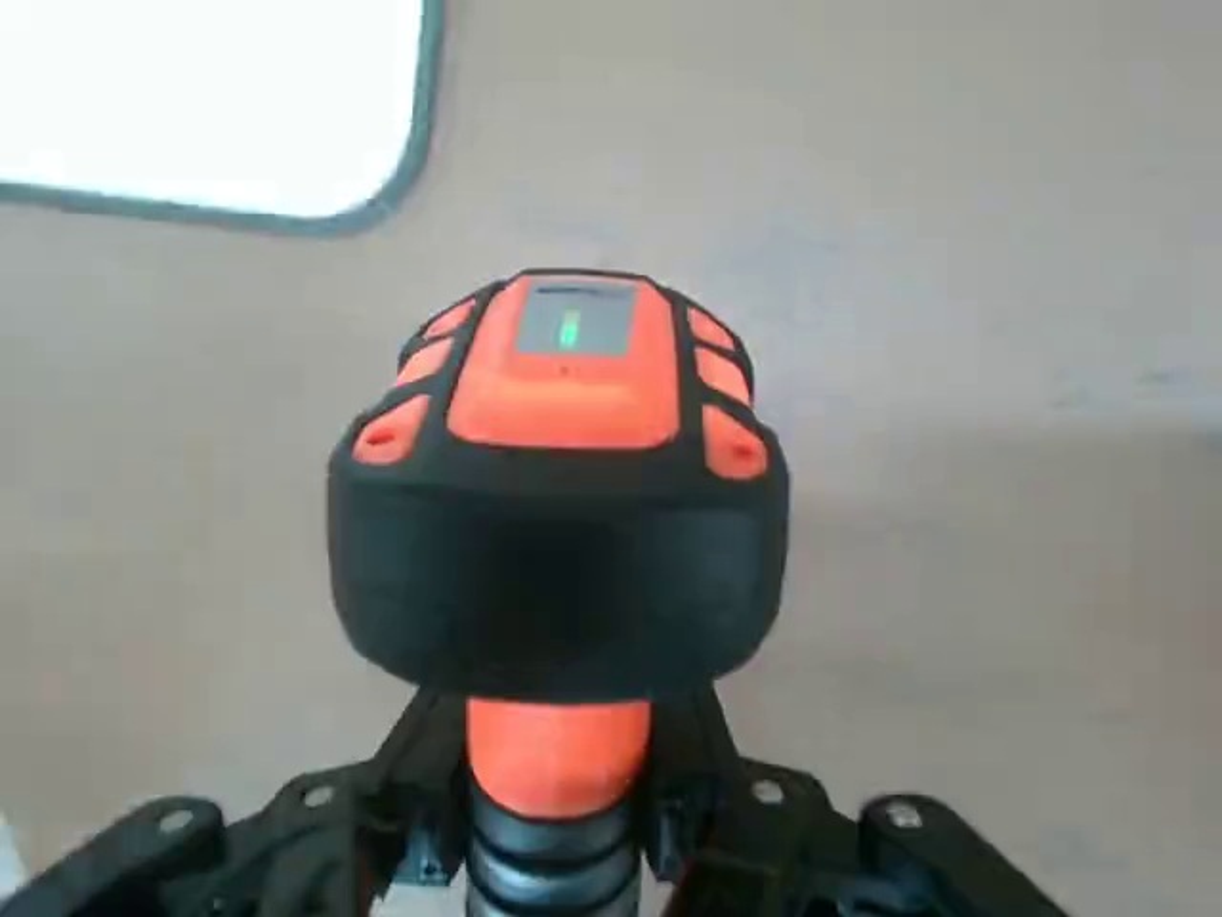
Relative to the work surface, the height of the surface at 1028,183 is 0.0cm.
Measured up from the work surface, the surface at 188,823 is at 20.3cm.
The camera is 28.7cm above the work surface.
